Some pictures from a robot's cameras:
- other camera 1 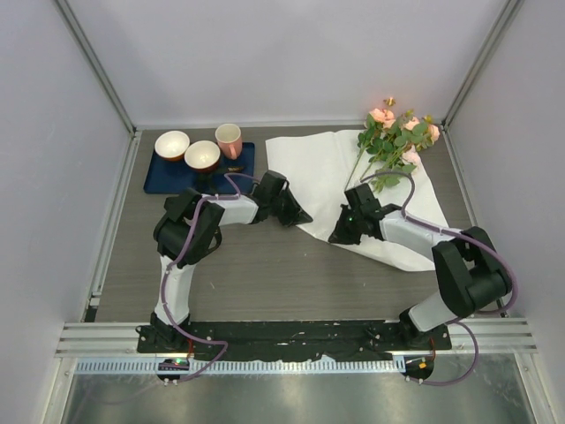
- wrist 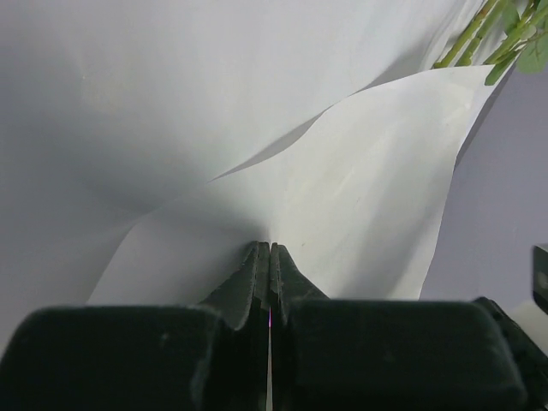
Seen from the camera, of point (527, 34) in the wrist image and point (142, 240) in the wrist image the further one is point (527, 34) in the wrist image.
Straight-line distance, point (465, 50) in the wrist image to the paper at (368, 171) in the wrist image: 0.10 metres.
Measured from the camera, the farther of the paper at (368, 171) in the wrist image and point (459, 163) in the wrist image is point (459, 163) in the wrist image.
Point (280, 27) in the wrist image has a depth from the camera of 0.09 metres.
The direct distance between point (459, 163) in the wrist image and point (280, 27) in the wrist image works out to 0.56 metres.
